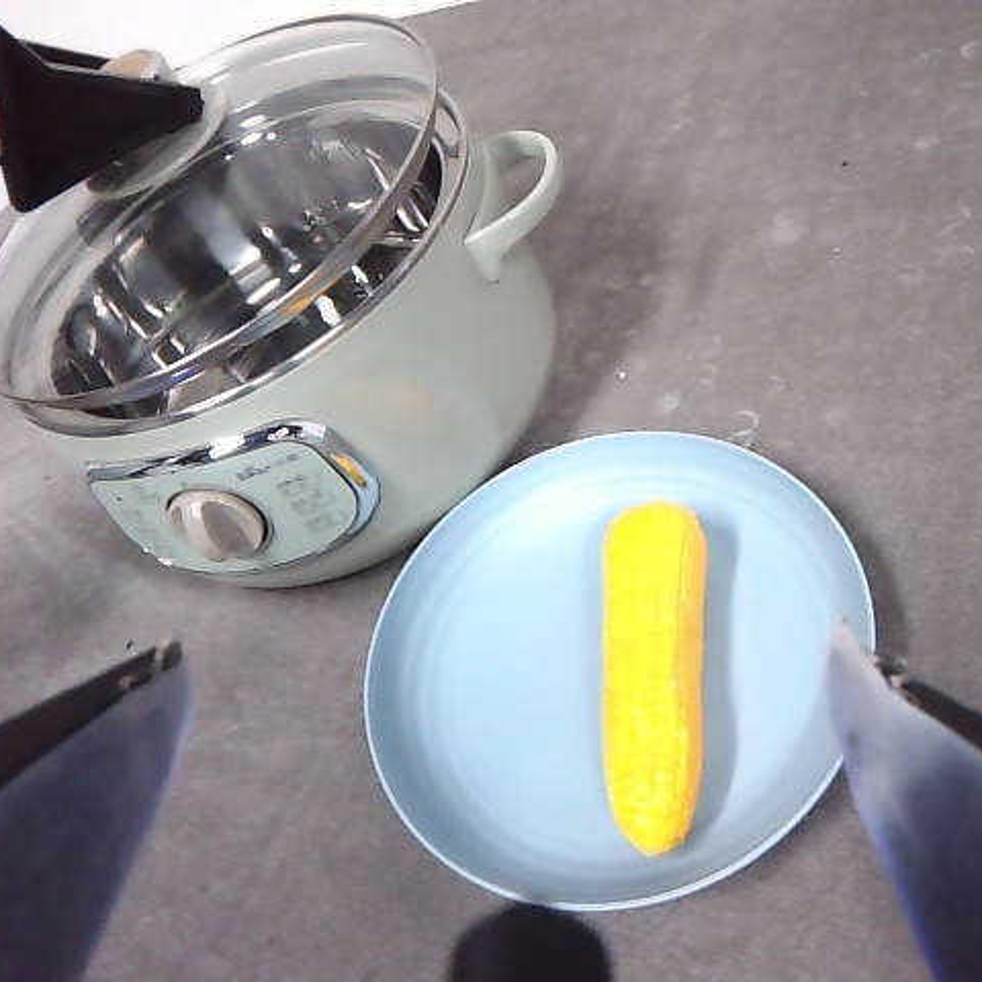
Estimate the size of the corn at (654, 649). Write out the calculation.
True span ~ 12.9 cm
Edge pixels: (654, 504), (654, 854)
Apparent span = 854 - 504 = 350 px
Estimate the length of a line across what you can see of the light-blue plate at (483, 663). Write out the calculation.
True span ~ 19.9 cm
Edge pixels: (548, 906), (680, 435)
Apparent span = sqrt((680 - 548)**2 + (906 - 435)**2) = 489 px
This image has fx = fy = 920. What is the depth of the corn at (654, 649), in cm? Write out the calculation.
Depth = focal length * true span / apparent span = 920 * 12.9 / 350 = 33.9 cm
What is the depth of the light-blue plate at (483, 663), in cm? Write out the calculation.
Depth = focal length * true span / apparent span = 920 * 19.9 / 489 = 37.4 cm
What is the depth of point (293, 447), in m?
0.358
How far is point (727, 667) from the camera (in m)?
0.353
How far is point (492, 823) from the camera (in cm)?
34.6
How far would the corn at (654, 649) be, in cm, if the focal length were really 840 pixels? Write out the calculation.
Depth = focal length * true span / apparent span = 840 * 12.9 / 350 = 31.0 cm
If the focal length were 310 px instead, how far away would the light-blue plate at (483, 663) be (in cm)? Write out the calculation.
Depth = focal length * true span / apparent span = 310 * 19.9 / 489 = 12.6 cm
